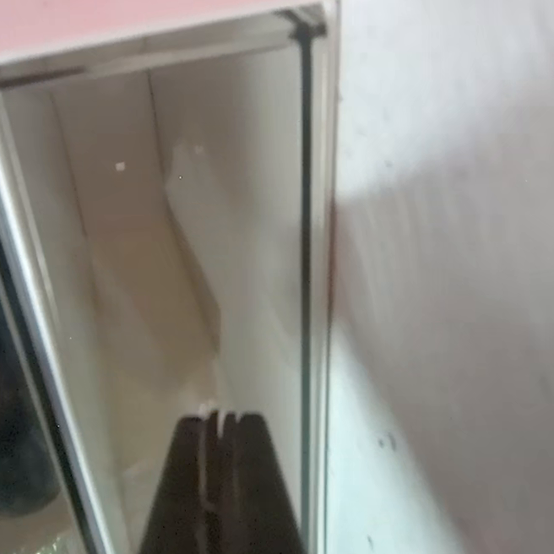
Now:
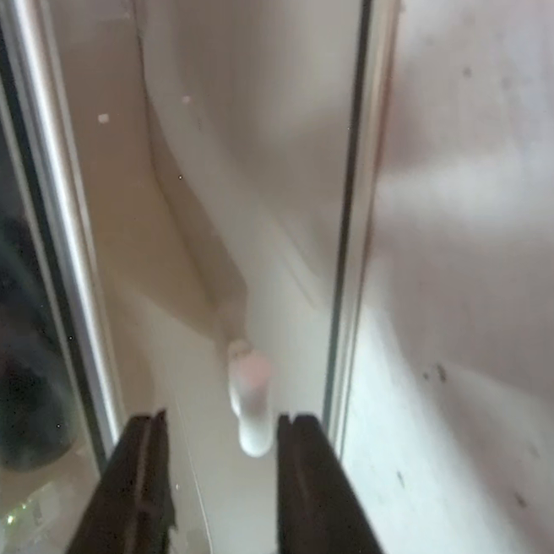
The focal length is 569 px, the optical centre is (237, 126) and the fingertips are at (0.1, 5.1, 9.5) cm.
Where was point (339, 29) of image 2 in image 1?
[288, 115]
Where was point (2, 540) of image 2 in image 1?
out of view
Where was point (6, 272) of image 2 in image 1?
out of view
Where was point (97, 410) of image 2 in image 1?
[71, 463]
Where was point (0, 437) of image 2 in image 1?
out of view
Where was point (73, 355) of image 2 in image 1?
[46, 410]
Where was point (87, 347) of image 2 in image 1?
[57, 403]
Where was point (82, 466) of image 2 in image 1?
[66, 514]
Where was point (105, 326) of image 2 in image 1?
[85, 380]
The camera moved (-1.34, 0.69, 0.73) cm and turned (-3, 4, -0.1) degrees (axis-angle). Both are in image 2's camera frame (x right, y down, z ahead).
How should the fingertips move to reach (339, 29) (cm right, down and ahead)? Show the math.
In image 1: (288, 115)
Lens distortion: small
Without the rotation = (288, 115) rotated by (3, -4, 0.1) degrees = (248, 85)
Parallax in x = 248 - 339 = -91 px
Pixels from centre = 248 - 237 = 11 px
Depth = (focal length * move right - pixels from centre * move ahead) / parallax = (569 * (-1.34) - 11 * 0.73) / (-91) = (-762.46 - 8.03) / (-91) = -770.49 / (-91) = 8.5 cm
Right of the camera = (x - centre x) * depth / focal length = (339 - 237) * 8.5 / 569 = 1.5 cm
Down from the camera = (y - centre y) * depth / focal length = (29 - 126) * 8.5 / 569 = -1.4 cm
Offset = (right, down, depth) - fingertips = (1.5, -1.4, 8.5) - (0.1, 5.1, 9.5) = (1.4, -6.5, -1.0) cm
Between the fingers? no
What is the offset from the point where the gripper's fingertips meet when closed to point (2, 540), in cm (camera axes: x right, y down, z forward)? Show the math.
In image 1: out of view, so can't triangulate
Depth: about 8.8 cm
Right of the camera: about -3.7 cm
Down from the camera: about 6.0 cm
Offset = (right, down, depth) - fingertips = (-3.7, 6.0, 8.8) - (0.1, 5.1, 9.5) = (-3.8, 0.9, -0.7) cm
Between the fingers? maybe
